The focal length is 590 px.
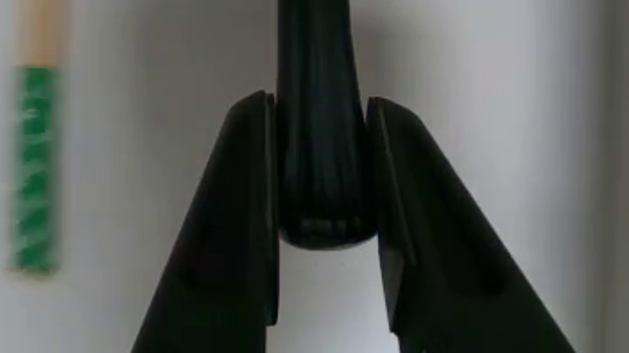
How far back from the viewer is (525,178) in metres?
0.203

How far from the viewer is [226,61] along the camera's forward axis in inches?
7.52

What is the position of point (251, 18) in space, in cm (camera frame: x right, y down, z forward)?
(-2.1, -5.3, 19.0)

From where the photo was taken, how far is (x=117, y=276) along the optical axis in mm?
202

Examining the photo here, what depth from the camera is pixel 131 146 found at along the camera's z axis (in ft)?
0.636

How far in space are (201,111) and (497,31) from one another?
10.2 cm

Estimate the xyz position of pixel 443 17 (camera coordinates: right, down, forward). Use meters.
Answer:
(0.043, -0.053, 0.194)

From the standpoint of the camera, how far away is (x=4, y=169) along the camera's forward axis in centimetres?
19.4

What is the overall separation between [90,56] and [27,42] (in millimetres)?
22

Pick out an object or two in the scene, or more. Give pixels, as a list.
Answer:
- black spoon [314,43]

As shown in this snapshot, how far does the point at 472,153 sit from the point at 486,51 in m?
0.035

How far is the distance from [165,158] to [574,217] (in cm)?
13.9

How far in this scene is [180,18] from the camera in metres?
0.188

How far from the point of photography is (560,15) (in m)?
0.196

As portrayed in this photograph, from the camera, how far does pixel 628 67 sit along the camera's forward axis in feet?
0.627
